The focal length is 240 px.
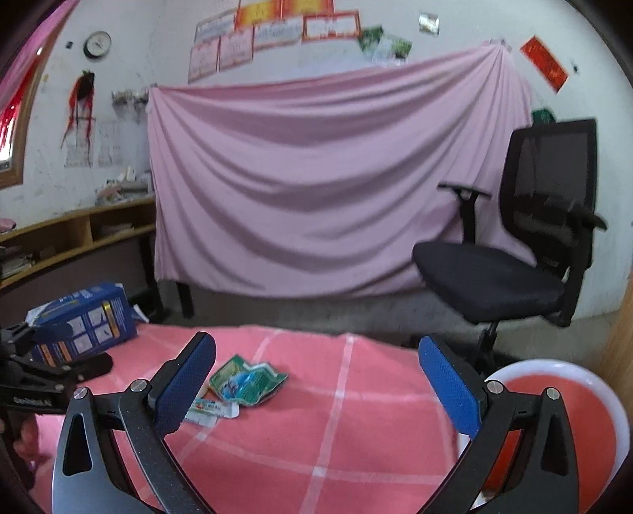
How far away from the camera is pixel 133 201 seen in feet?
2.709

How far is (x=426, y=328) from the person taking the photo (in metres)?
1.081

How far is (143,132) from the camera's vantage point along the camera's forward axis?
3.422ft

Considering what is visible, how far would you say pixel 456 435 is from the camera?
0.513 feet

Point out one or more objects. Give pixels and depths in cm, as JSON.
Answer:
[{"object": "green wrapper", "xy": [247, 382], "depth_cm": 22.2}, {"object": "white sachet", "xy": [214, 411], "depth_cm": 18.4}, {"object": "black office chair", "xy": [494, 276], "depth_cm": 44.7}, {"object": "pink draped sheet", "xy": [336, 178], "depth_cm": 90.2}]

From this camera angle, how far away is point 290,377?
0.246 meters

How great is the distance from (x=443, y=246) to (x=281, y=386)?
669 millimetres

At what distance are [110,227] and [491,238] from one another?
65.33 inches

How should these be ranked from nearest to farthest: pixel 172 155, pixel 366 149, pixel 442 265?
pixel 442 265 < pixel 366 149 < pixel 172 155

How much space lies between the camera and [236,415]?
0.611ft

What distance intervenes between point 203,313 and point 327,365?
1.256m

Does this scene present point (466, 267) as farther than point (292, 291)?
No

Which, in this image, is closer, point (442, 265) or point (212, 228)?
point (442, 265)

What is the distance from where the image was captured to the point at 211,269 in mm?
1071

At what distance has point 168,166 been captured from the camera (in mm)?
968

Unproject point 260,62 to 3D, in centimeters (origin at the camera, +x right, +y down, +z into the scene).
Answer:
(-26.0, -96.8, 85.2)

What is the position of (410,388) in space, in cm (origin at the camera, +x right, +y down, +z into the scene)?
(10.3, 13.3, 22.0)

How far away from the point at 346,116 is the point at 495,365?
1.047 meters
